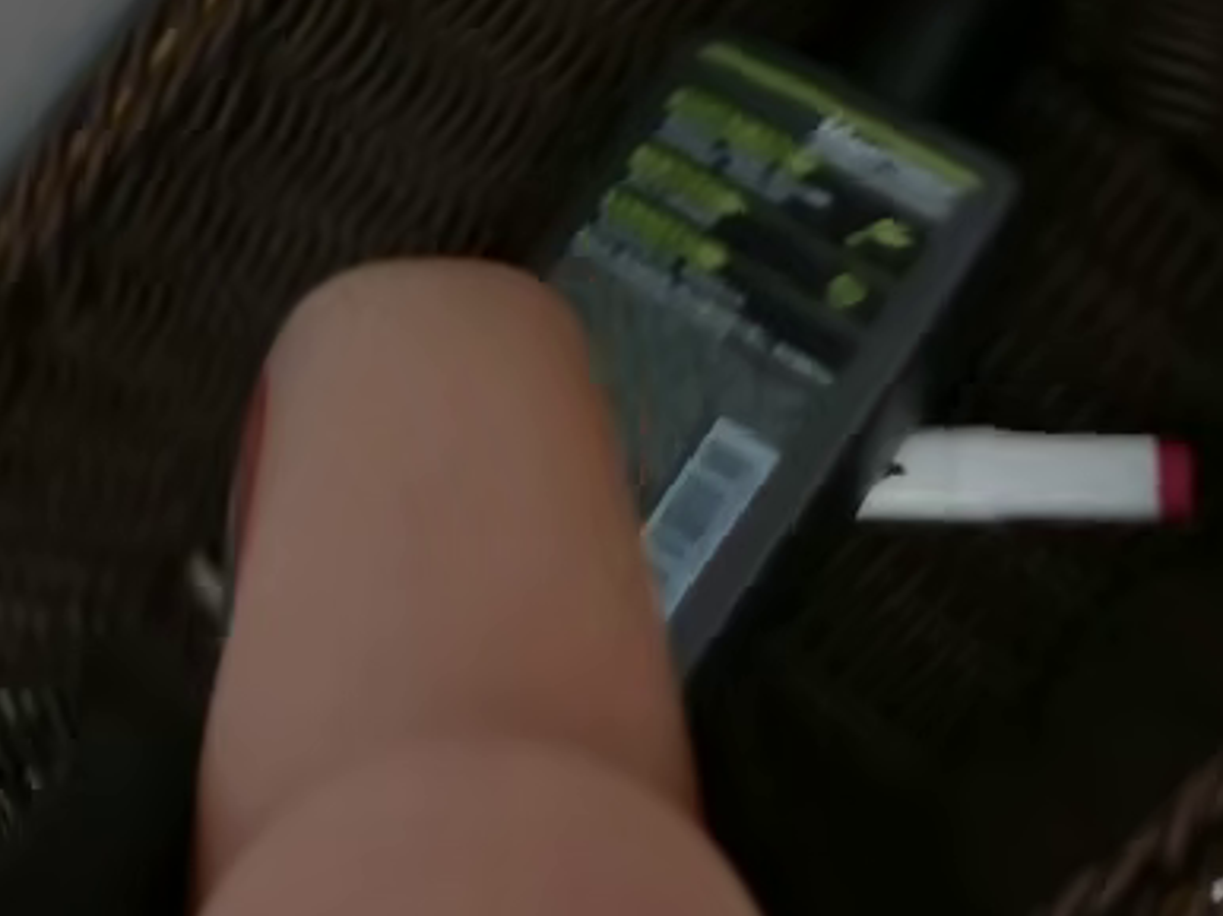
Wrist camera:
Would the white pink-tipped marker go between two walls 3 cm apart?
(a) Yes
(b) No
a
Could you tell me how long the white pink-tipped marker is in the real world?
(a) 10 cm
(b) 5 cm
b
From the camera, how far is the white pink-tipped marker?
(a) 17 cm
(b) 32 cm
b
